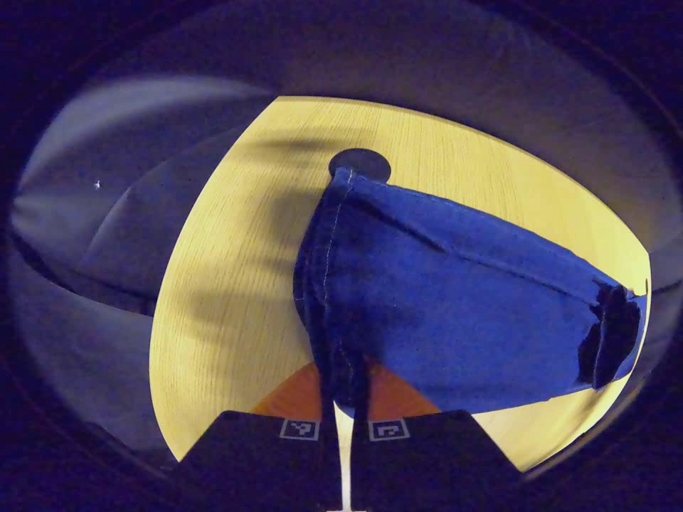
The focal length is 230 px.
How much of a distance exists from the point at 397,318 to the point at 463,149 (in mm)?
204

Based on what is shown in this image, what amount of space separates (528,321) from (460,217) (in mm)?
120

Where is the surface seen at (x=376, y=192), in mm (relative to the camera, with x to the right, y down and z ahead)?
(27, -55, 165)

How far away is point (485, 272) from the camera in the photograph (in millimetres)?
158

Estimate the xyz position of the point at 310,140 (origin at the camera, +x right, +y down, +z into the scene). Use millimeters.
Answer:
(-30, -124, 188)

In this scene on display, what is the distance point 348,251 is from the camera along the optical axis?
16.0cm

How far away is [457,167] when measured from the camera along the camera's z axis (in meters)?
0.18

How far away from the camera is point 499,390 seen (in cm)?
11.5

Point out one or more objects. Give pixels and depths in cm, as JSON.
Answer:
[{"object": "jeans", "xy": [461, 305], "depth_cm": 14.8}]

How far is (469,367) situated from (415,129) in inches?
9.98

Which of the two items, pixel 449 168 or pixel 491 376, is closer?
pixel 491 376

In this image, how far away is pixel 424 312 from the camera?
0.483ft

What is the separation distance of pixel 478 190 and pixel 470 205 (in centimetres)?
2.4

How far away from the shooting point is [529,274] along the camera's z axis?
0.15 m

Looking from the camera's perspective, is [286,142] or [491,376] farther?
[286,142]

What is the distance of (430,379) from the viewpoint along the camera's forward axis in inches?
5.07

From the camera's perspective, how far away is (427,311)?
0.15 meters
